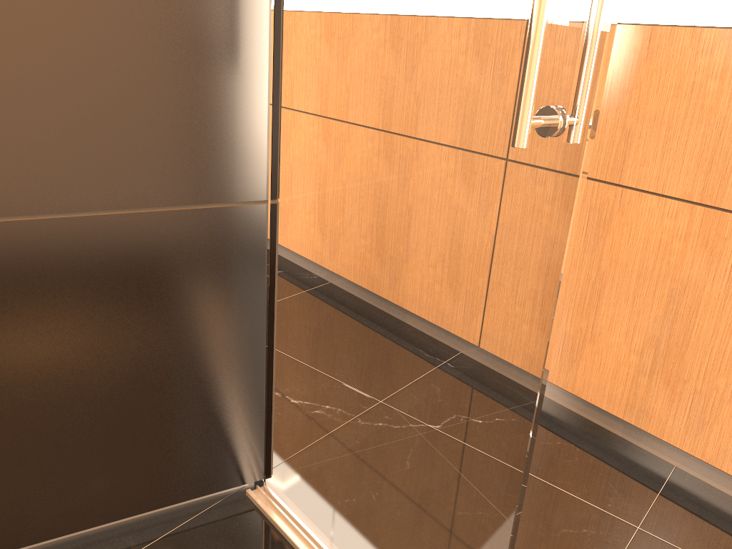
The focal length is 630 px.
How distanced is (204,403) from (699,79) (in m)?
1.75

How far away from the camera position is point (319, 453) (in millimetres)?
1663

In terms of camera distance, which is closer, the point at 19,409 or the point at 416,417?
the point at 416,417

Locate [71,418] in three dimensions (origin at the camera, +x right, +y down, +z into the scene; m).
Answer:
(-0.74, 0.36, 1.58)

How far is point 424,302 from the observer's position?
1.25 metres

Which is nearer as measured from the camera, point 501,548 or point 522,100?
point 522,100

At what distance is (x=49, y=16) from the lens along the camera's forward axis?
4.18 ft

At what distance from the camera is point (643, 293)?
7.15ft

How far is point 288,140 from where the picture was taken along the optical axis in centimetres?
152

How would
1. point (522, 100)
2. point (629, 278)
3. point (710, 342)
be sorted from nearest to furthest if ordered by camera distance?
point (522, 100), point (710, 342), point (629, 278)

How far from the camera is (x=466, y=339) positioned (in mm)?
1180

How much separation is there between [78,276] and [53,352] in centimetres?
20

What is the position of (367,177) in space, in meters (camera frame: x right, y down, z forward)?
(0.00, -0.20, 1.32)

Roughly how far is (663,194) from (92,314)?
5.74 ft

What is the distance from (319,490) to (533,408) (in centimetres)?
81

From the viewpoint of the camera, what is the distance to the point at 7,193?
134 cm

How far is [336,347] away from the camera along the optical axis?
1.51 m

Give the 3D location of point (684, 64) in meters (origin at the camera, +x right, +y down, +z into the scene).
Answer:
(0.98, -0.64, 1.95)

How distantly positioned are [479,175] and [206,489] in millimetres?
1295

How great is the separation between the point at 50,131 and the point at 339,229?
65 cm

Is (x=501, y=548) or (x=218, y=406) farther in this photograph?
(x=218, y=406)

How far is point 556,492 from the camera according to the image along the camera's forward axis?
2.07 meters

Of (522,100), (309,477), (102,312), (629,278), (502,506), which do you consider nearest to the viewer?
(522,100)
